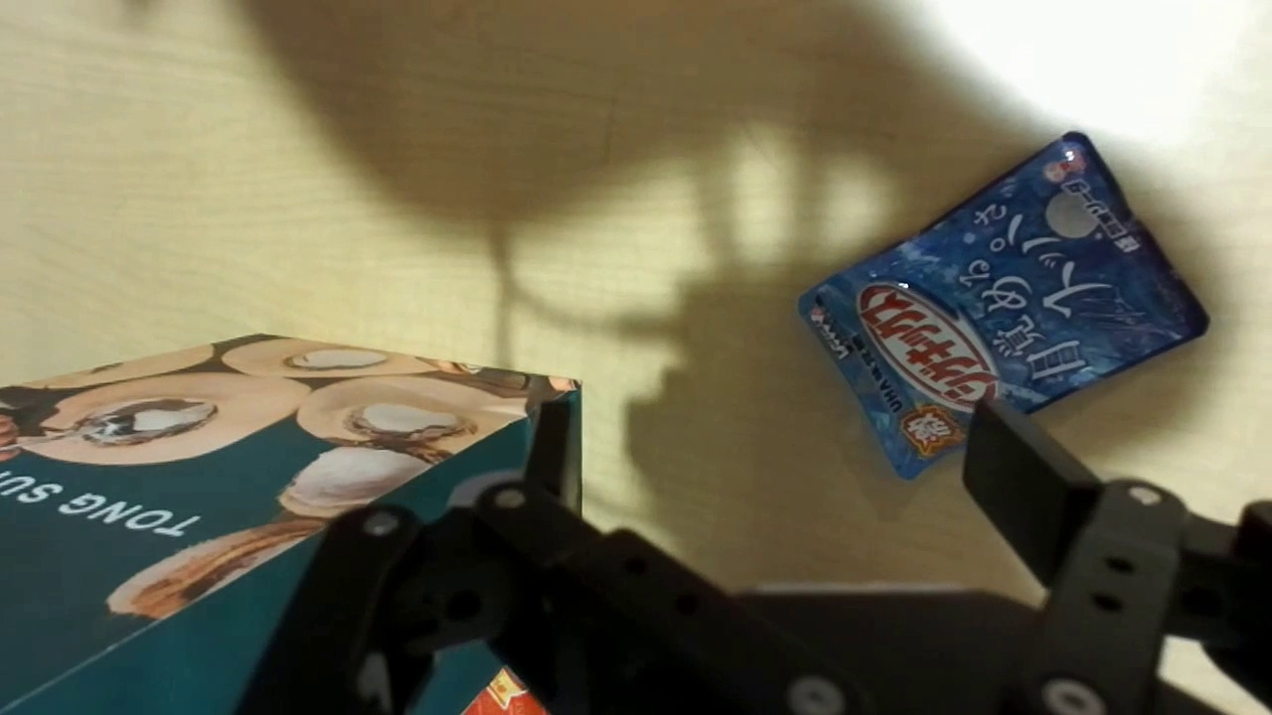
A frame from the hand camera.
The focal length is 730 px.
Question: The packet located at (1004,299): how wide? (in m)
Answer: Looks like 0.082 m.

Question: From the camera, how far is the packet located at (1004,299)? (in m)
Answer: It's about 0.276 m away.

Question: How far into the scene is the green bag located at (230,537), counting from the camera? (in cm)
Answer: It's roughly 19.8 cm from the lens.

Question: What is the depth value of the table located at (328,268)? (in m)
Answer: About 0.401 m.

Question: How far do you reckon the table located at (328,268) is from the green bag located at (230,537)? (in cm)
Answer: The distance is about 23.4 cm.

